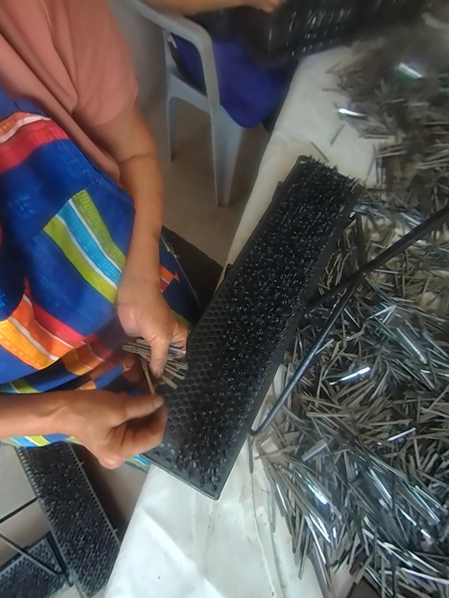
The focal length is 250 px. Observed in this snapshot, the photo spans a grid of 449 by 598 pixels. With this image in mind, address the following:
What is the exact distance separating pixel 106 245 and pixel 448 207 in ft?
1.014

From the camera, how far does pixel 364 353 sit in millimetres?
430

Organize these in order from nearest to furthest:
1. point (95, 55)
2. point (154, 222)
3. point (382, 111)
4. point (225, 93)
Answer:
point (95, 55) → point (154, 222) → point (382, 111) → point (225, 93)

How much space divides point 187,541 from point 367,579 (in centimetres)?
26.2

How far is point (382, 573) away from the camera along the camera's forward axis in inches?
14.39

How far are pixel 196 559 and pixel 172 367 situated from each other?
0.274 m

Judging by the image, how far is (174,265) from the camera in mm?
486

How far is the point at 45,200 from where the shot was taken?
197 millimetres

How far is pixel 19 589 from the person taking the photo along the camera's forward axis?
68.8 centimetres

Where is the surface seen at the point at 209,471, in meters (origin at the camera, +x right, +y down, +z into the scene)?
(-0.020, 0.229, 0.333)

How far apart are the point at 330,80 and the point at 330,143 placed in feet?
0.711

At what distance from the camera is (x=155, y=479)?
386 mm

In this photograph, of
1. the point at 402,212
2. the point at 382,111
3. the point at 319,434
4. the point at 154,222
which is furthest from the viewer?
the point at 382,111

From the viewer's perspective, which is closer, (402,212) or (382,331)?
(382,331)

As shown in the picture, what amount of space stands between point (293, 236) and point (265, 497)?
0.424 metres

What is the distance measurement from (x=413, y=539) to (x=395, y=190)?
65.8 centimetres

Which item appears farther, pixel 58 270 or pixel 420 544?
pixel 420 544

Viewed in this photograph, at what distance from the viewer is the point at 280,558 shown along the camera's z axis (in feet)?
1.204

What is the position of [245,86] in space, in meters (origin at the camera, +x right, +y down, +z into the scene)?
(0.067, -0.687, 0.816)

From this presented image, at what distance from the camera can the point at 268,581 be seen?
0.357 m

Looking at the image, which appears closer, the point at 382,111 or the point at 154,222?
the point at 154,222

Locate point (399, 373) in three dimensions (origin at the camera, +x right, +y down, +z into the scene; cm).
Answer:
(30.6, 13.1, 44.1)

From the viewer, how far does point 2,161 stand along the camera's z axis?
0.165 m
